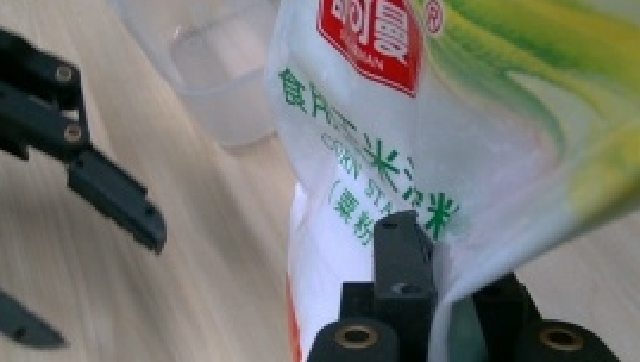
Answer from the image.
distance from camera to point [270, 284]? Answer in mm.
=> 238
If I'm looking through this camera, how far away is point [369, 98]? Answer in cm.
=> 11.7
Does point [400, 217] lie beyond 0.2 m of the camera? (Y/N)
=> N
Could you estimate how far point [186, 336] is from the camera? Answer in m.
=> 0.230
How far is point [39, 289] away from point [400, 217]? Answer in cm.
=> 22.2
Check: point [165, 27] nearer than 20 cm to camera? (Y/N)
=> N
